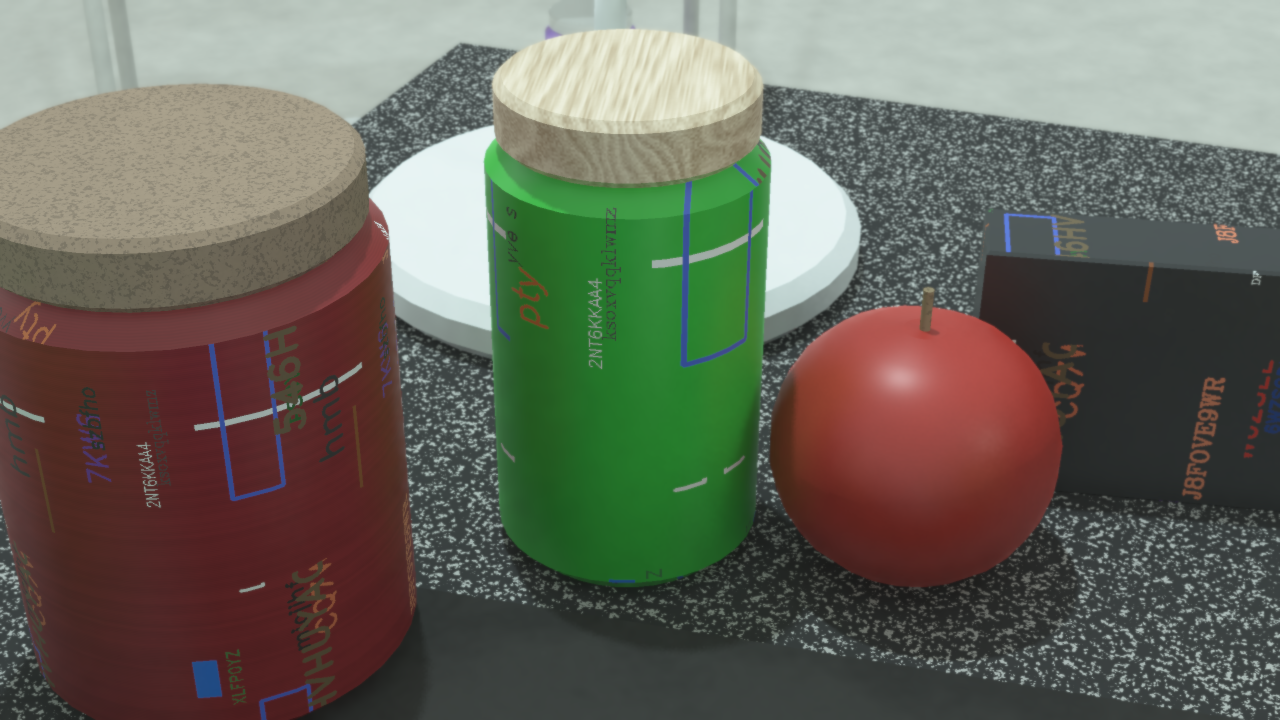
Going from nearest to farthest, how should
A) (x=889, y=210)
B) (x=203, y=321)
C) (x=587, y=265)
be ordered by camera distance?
(x=203, y=321) → (x=587, y=265) → (x=889, y=210)

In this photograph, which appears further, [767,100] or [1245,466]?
[767,100]

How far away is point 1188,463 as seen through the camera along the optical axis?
439 mm

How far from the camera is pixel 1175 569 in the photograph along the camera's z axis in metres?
0.422

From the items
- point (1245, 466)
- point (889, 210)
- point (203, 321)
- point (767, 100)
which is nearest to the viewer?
point (203, 321)

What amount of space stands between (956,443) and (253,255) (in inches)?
6.23

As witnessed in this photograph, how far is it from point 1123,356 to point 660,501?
124 millimetres

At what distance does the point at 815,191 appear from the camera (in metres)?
0.567

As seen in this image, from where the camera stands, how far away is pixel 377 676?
38.3 cm

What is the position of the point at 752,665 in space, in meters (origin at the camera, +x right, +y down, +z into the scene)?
(0.025, 0.068, 0.386)

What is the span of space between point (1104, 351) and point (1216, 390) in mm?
30

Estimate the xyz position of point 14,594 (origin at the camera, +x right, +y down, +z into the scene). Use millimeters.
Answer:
(-149, 56, 412)

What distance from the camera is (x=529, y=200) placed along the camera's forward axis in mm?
365

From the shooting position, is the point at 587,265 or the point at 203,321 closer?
the point at 203,321

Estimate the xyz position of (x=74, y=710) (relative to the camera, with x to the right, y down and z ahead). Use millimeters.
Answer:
(-124, 77, 377)

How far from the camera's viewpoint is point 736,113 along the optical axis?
1.185 feet

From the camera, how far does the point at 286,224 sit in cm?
31.5

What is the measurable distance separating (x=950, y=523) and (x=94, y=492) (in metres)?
0.181

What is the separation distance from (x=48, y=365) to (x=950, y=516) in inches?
7.53

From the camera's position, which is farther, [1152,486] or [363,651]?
[1152,486]

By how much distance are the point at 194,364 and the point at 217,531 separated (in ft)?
0.123

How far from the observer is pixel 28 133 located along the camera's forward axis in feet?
1.133

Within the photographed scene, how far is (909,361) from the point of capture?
1.267ft
